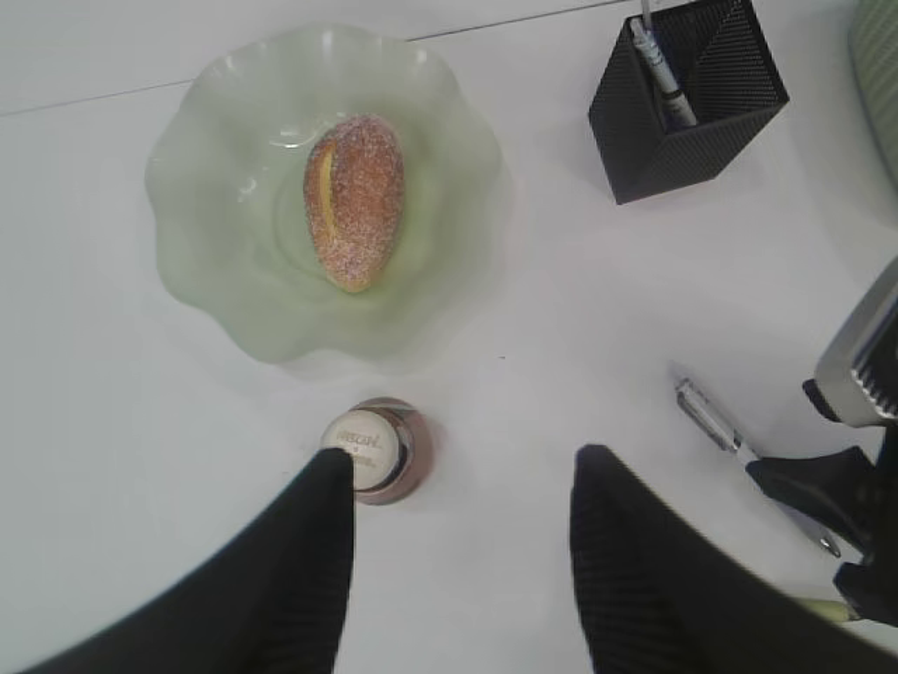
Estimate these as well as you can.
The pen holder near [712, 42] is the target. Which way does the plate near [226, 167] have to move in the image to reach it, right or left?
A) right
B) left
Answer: A) right
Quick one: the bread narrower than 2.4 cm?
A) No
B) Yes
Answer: A) No
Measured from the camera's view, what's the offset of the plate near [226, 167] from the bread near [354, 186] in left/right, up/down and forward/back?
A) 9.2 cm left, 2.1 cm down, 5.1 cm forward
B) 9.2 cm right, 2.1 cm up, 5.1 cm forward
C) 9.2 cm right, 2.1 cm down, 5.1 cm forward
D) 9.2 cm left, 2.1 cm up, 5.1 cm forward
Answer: D) 9.2 cm left, 2.1 cm up, 5.1 cm forward
